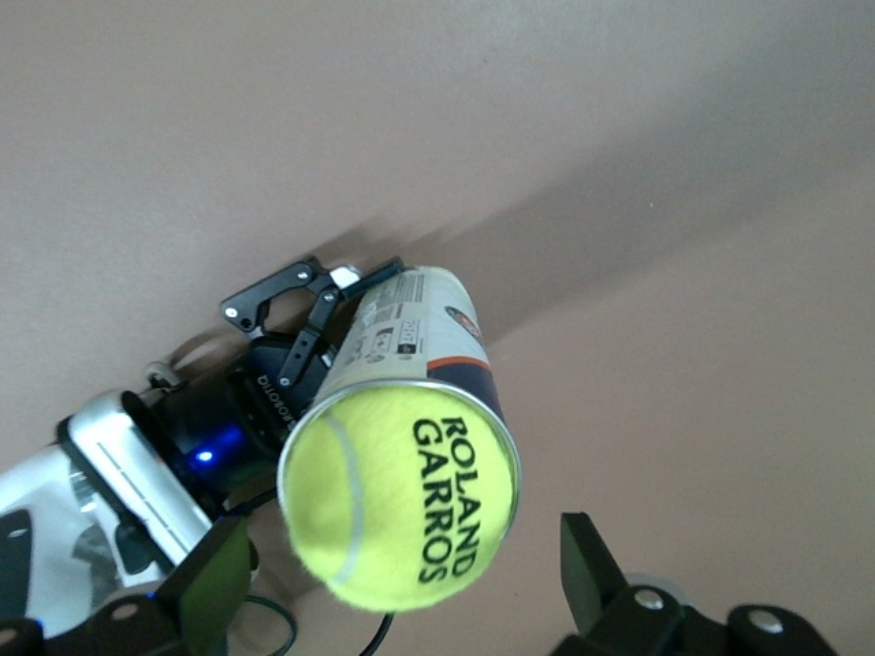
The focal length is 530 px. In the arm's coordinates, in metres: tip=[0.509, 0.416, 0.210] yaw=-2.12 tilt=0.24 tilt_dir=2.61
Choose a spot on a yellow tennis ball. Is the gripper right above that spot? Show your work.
Yellow tennis ball: pixel (398, 496)
Where the gripper would land: (406, 522)
Error right in the image ≈ 0.000 m
Error up in the image ≈ 0.026 m
Image right, in the arm's axes = (cos(yaw), sin(yaw)) = (cos(-2.12), sin(-2.12)) = (-0.522, -0.853)
Image up, in the arm's axes = (-sin(yaw), cos(yaw)) = (0.853, -0.522)
Move = error right × image right + error up × image up = 0.000 × (-0.522, -0.853) + 0.026 × (0.853, -0.522) = (0.022, -0.014) m
Goal = tip + move = (0.509, 0.416) + (0.022, -0.014) = (0.531, 0.402) m
Length of the move = √(0.022² + (-0.014)²) = 0.026 m
Lined up (within 0.02 m)? 0.026 ≥ 0.02, so no
